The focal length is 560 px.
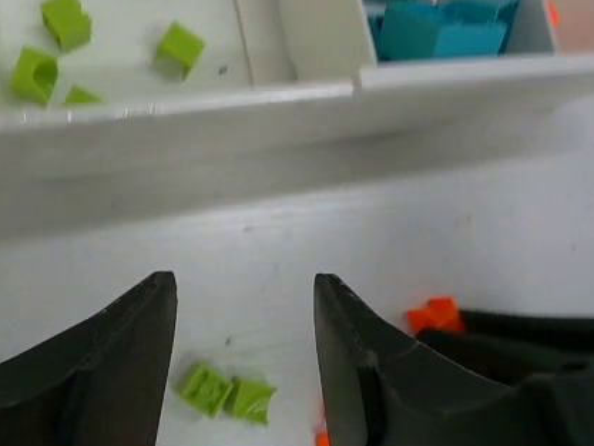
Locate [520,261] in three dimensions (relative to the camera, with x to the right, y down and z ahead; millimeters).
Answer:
(115, 20, 291)

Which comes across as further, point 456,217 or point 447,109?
point 456,217

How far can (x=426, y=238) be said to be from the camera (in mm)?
273

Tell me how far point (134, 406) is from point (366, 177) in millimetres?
184

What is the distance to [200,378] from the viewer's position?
21.6 centimetres

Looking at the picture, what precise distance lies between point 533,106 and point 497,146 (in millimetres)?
26

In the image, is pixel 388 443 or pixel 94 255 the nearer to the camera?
pixel 388 443

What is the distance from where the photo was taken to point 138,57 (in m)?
0.234

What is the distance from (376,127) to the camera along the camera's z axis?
24.7 centimetres

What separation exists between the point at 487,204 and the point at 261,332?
13.6cm

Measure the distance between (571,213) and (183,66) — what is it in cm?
21.9

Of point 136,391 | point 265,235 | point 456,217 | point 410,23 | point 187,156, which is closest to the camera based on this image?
point 136,391

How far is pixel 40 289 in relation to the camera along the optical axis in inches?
8.28

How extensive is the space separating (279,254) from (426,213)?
0.079 metres

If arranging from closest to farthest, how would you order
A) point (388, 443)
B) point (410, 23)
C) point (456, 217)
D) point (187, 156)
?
point (388, 443) → point (410, 23) → point (187, 156) → point (456, 217)

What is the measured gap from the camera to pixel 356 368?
8.6cm

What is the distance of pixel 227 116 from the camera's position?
16.4 centimetres

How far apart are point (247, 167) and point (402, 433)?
0.196 m

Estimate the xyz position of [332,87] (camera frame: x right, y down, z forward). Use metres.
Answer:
(0.010, -0.039, 0.162)

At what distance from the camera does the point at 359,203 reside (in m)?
0.263

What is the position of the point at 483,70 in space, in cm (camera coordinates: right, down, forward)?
(5.9, -4.8, 17.9)

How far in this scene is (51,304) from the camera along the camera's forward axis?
8.31 inches

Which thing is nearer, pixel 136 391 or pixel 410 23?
pixel 136 391
